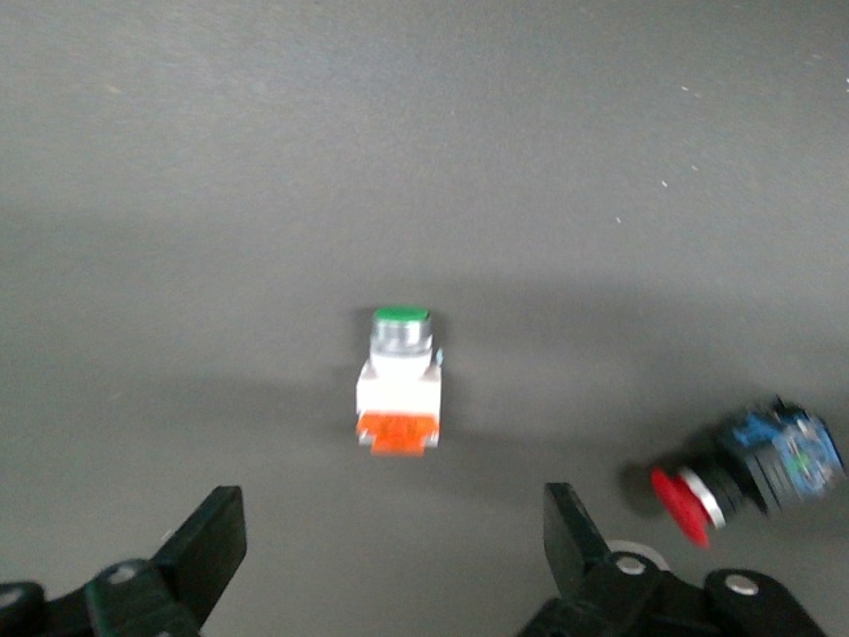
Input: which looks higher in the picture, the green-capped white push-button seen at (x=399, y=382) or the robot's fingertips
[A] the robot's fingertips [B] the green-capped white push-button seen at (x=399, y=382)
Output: B
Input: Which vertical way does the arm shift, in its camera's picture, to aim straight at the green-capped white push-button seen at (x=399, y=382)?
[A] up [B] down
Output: A
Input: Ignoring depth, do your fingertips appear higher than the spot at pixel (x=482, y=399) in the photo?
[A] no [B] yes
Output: A
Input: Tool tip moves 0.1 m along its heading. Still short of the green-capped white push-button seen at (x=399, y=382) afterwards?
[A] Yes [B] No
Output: B
